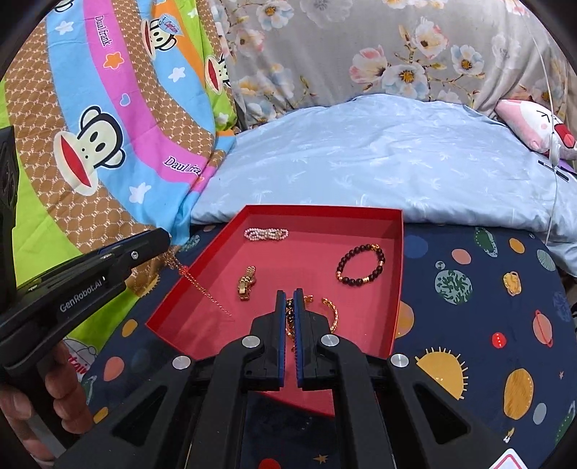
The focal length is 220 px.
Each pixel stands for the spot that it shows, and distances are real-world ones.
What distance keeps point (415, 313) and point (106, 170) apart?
0.603 metres

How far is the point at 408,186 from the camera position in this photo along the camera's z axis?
31.6 cm

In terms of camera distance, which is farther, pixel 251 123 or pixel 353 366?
pixel 251 123

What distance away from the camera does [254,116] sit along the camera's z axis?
3.285 ft

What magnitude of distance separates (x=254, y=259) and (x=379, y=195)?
20.9 cm

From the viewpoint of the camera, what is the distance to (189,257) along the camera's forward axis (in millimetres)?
373

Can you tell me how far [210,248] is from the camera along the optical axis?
292 millimetres

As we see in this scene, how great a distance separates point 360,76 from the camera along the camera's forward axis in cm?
74.4

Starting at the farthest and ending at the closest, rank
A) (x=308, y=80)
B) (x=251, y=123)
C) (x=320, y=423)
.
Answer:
(x=251, y=123)
(x=308, y=80)
(x=320, y=423)

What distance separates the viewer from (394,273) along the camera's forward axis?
24.0cm

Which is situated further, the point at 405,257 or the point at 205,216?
the point at 205,216

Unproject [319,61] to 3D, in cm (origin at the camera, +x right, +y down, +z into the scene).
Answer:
(13.0, -79.5, 73.3)

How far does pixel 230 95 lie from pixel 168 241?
2.979ft

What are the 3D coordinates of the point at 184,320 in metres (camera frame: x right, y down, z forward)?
(-0.136, 0.100, 0.255)

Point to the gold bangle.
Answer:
(330, 312)

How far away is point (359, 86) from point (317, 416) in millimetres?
1100

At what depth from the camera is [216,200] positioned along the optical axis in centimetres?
41.9

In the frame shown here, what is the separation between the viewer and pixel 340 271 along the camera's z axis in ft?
0.866
